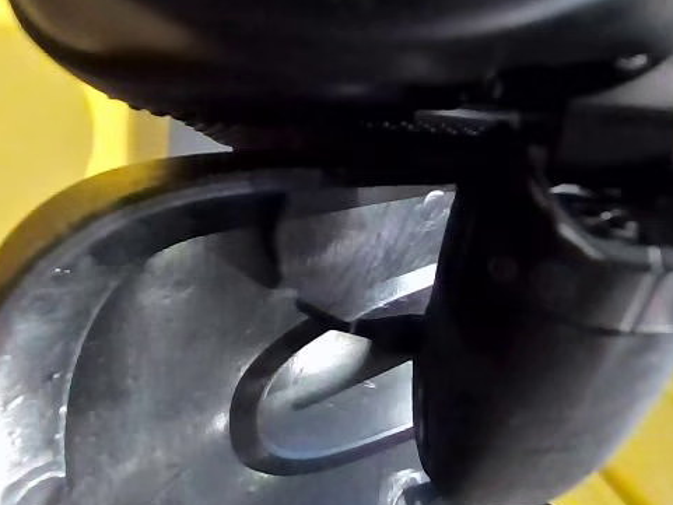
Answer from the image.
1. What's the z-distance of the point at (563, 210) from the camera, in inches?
It's roughly 2.0 inches from the lens.
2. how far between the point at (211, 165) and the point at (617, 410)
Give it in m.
I get 0.074 metres.
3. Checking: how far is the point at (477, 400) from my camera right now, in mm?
Estimated at 69 millimetres.
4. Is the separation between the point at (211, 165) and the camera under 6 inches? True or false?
True.
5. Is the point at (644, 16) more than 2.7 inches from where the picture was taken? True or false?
False.
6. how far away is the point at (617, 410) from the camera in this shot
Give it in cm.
The point at (617, 410) sits about 6.0 centimetres away.
